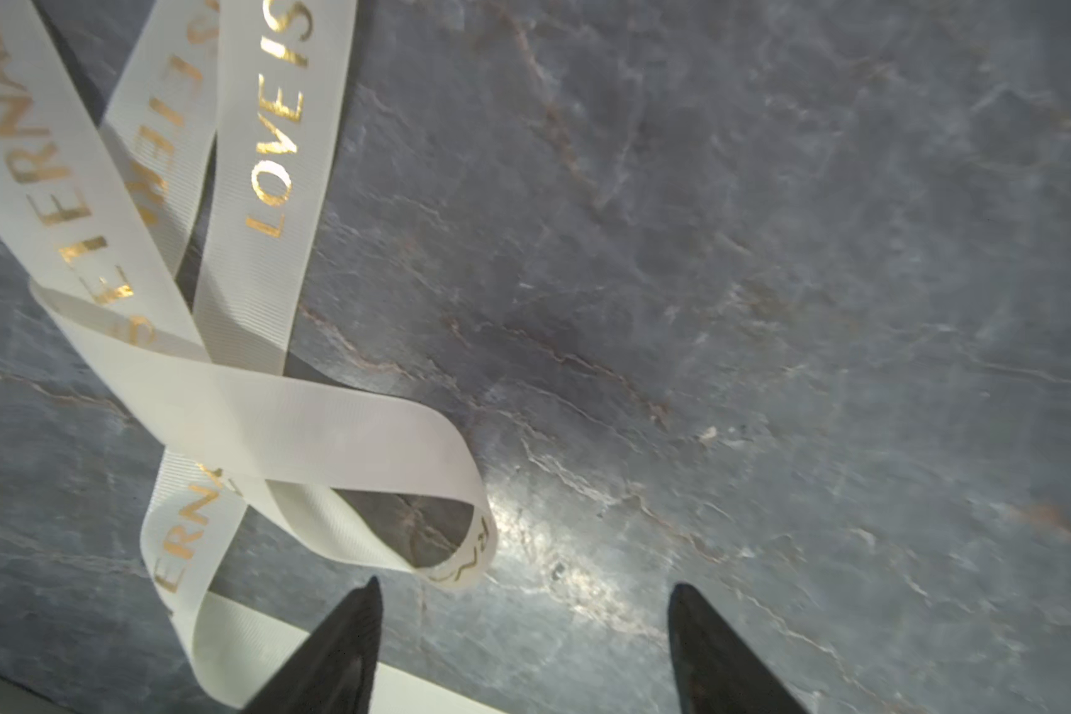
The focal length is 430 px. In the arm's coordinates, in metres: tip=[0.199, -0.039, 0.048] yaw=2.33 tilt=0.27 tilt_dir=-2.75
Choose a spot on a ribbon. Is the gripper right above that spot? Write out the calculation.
Ribbon: pixel (268, 405)
Where the gripper would land: (495, 514)
Offset right in the picture ~ -0.062 m
Offset up in the picture ~ 0.038 m
Picture right, in the arm's axes = (cos(yaw), sin(yaw)) = (cos(2.33), sin(2.33)) = (-0.688, 0.725)
Picture up, in the arm's axes = (-sin(yaw), cos(yaw)) = (-0.725, -0.688)
Move = offset right * picture right + offset up * picture up = -0.062 * (-0.688, 0.725) + 0.038 * (-0.725, -0.688) = (0.015, -0.071) m
Target = tip + move = (0.199, -0.039) + (0.015, -0.071) = (0.214, -0.110) m
Length of the move = sqrt(0.015**2 + (-0.071)**2) = 0.073 m
Lined up (within 0.02 m)? 0.073 >= 0.02, so no
